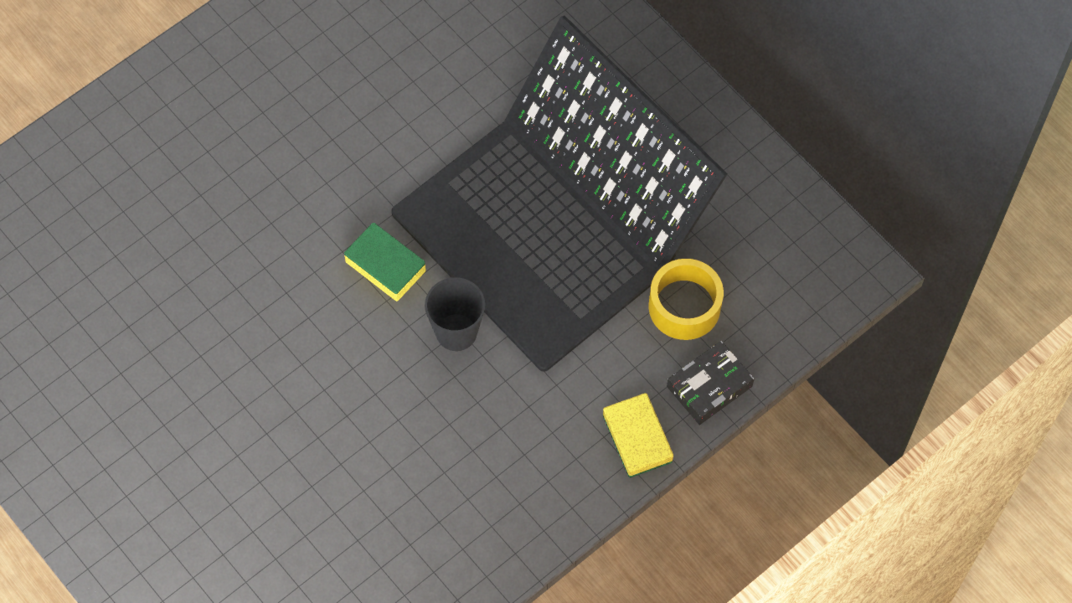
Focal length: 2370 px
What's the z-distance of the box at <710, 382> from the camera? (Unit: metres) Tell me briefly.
3.01 m from the camera.

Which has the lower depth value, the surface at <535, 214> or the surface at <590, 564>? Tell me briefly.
I'd say the surface at <535, 214>.

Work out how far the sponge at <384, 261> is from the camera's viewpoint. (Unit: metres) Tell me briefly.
Around 3.08 m.

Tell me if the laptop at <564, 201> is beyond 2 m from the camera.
yep

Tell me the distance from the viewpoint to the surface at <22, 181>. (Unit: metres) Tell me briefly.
3.16 m, roughly.

